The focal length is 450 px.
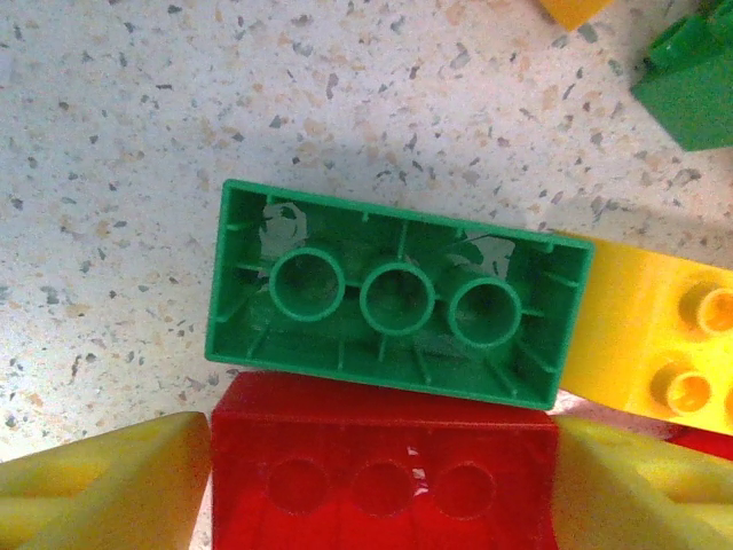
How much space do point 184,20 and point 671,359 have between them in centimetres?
11.7

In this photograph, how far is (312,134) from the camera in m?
0.09

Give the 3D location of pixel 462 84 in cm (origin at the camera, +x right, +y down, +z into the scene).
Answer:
(2.0, -4.0, 9.3)

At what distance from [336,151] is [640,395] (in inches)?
3.09

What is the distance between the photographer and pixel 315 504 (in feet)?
0.28

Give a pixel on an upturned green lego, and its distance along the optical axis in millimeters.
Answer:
(395, 298), 89 millimeters

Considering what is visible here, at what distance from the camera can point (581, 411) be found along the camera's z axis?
0.352ft

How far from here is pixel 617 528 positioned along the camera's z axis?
0.06 meters

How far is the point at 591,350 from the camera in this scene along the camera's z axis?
0.09 metres

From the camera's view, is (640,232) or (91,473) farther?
(640,232)

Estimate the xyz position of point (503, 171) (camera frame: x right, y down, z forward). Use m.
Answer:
(0.030, -0.022, 0.097)

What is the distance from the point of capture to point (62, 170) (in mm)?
94

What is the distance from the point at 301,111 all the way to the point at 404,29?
0.03 meters

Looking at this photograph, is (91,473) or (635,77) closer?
(91,473)

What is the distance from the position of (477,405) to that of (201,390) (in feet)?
0.20

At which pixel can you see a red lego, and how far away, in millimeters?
[384, 460], 85 millimeters

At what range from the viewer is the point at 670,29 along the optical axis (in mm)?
86

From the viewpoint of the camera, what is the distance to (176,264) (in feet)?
0.32
